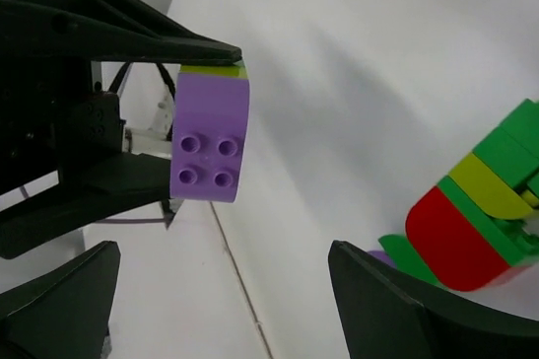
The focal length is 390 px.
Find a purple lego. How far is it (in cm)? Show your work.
Pixel: (211, 102)
Endpoints: (202, 199), (215, 75)
Size in the image = sqrt((215 - 202)^2 + (199 - 75)^2) = 125 px
Physical size: about 5.7 cm
Distance = focal length * physical size / size in the image = 390 * 5.7 / 125 = 17.8 cm
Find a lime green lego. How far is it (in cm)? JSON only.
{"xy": [517, 247], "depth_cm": 20.9}
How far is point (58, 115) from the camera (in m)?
0.200
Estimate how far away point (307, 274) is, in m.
0.377
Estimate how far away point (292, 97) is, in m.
0.412
